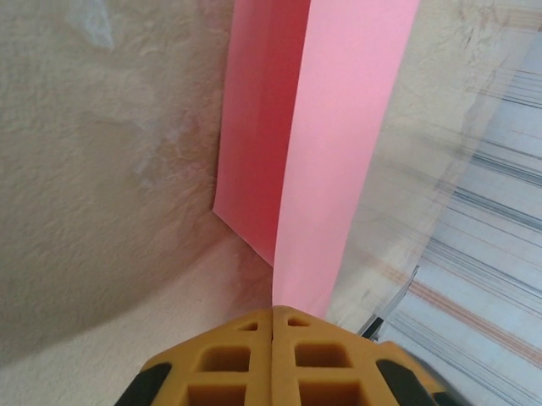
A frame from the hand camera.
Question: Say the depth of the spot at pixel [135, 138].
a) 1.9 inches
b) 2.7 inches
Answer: b

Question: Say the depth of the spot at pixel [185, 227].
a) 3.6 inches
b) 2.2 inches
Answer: a

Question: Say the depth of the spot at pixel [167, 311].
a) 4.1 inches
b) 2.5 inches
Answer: a

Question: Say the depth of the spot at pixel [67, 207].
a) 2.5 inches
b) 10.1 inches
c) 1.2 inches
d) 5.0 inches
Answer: a

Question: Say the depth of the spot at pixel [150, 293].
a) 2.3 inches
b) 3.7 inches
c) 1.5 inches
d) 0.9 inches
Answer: b

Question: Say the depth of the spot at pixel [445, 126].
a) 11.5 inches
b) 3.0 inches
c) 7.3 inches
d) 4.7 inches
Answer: a

